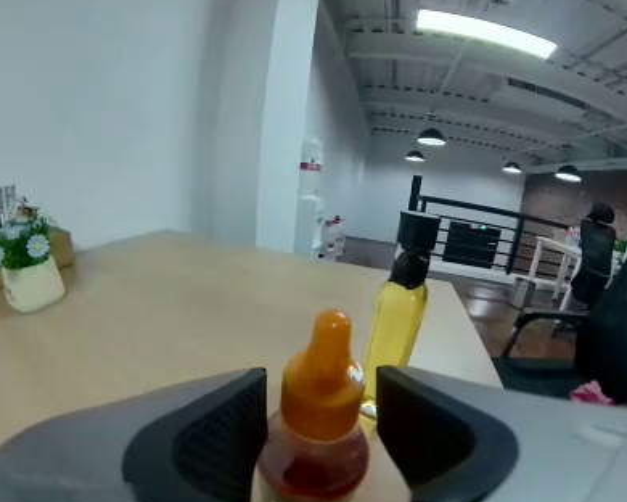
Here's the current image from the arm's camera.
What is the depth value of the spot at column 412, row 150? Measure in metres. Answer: 4.397
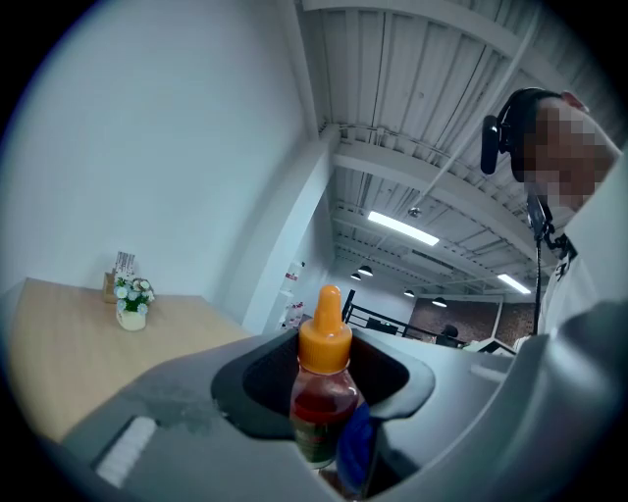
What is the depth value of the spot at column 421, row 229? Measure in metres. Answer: 1.916
